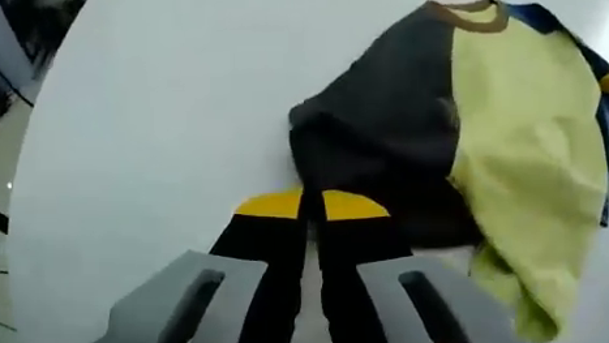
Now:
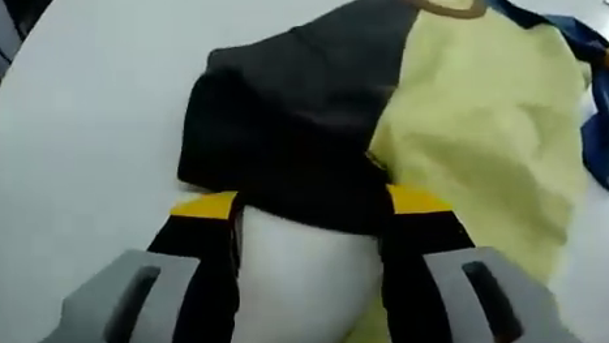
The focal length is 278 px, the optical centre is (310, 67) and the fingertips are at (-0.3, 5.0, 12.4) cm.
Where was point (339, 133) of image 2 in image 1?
[427, 163]
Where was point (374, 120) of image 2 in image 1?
[453, 147]
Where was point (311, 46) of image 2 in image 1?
[379, 78]
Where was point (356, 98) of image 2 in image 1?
[433, 127]
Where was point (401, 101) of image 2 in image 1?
[467, 125]
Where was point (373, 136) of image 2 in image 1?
[454, 161]
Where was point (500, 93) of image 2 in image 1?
[536, 107]
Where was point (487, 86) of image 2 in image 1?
[520, 101]
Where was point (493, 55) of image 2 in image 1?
[521, 68]
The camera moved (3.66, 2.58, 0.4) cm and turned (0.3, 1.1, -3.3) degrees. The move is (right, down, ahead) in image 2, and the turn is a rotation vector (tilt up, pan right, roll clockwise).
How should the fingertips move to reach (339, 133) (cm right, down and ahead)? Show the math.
Same point in image 1: (427, 163)
Lens distortion: too large to triangulate
Depth by eye ≈ 13.7 cm
Right of the camera = (x - centre x) · depth / focal length = (339 - 310) · 13.7 / 278 = 1.4 cm
Down from the camera = (y - centre y) · depth / focal length = (133 - 67) · 13.7 / 278 = 3.3 cm
Offset = (right, down, depth) - fingertips = (1.4, 3.3, 13.7) - (-0.3, 5.0, 12.4) = (1.7, -1.7, 1.3) cm
Would the fingertips close on that exact spot? maybe
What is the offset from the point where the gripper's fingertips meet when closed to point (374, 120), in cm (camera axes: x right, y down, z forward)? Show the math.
Same point in image 1: (453, 147)
Lens distortion: too large to triangulate
Depth by eye ≈ 14.6 cm
Right of the camera ≈ 3.5 cm
Down from the camera ≈ 2.9 cm
Offset = (right, down, depth) - fingertips = (3.5, 2.9, 14.6) - (-0.3, 5.0, 12.4) = (3.8, -2.1, 2.2) cm
Would the fingertips close on that exact spot? no
